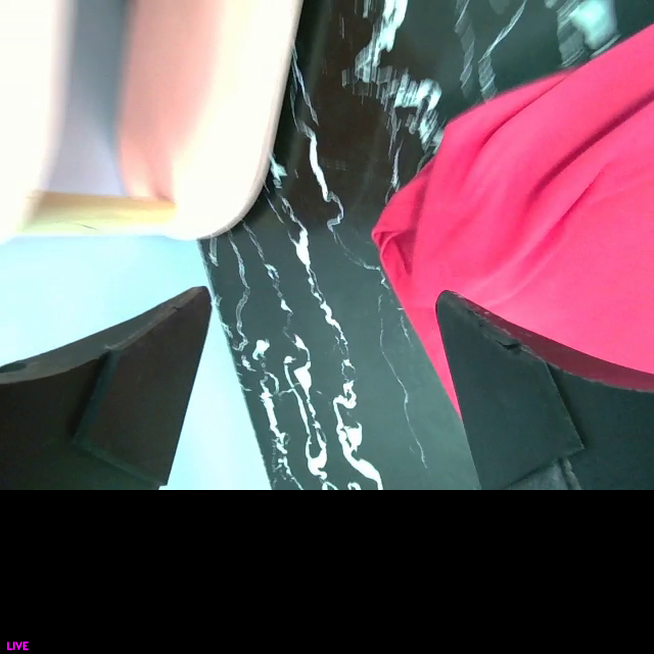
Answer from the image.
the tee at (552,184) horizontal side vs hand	Right.
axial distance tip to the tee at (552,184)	4 inches.
